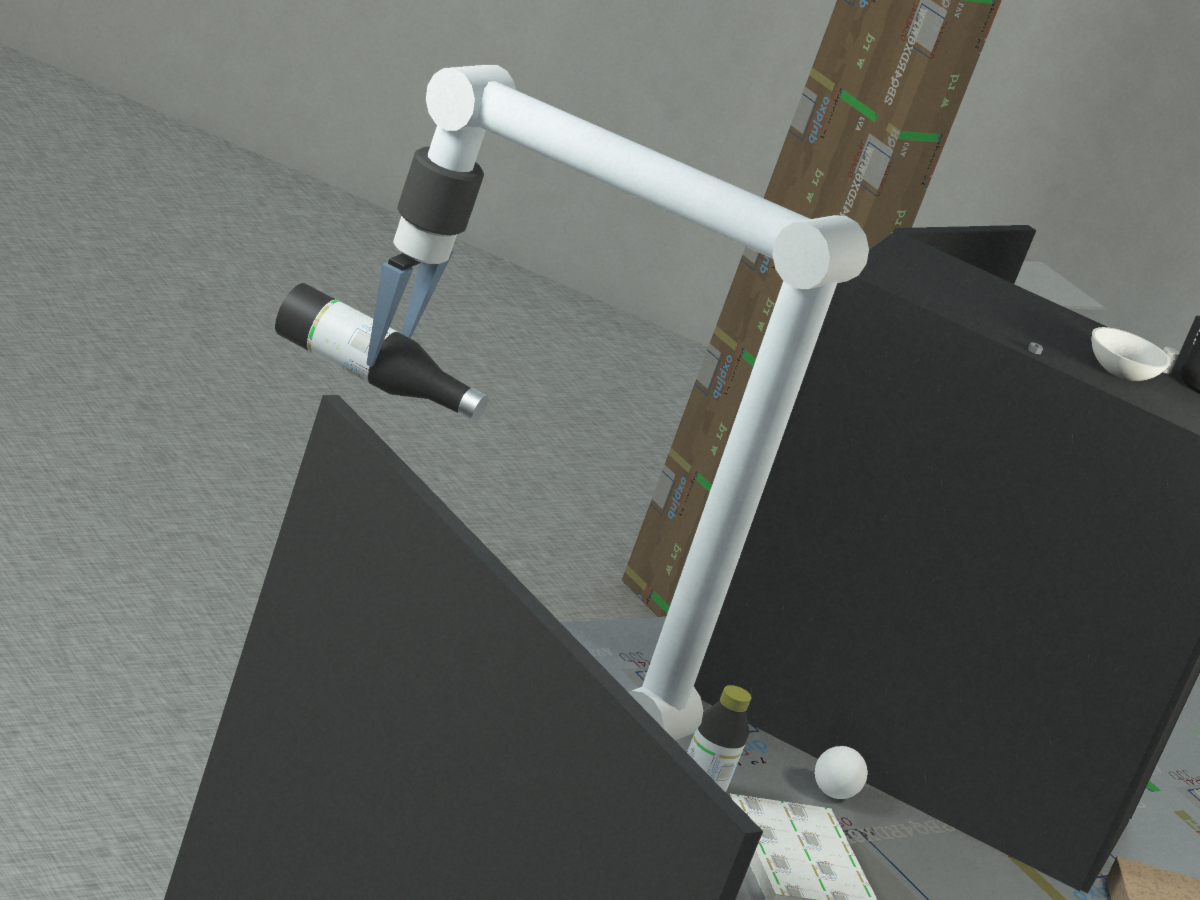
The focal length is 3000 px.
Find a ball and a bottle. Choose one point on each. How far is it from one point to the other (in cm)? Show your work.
Ball: pixel (841, 772), depth ≈ 321.0 cm
Bottle: pixel (350, 349), depth ≈ 303.3 cm
Gap in the image plane ≈ 67.9 cm
Depth gap = 321.0 - 303.3 = 17.7 cm
Straight-line distance = √(gap in the image plane² + depth gap²) = √(67.9² + 17.7²) = 70.2 cm
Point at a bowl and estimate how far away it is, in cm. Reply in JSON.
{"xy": [1128, 354], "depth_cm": 315.9}
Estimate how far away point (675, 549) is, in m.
5.100
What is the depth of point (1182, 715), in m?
3.709
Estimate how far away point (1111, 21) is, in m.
5.862
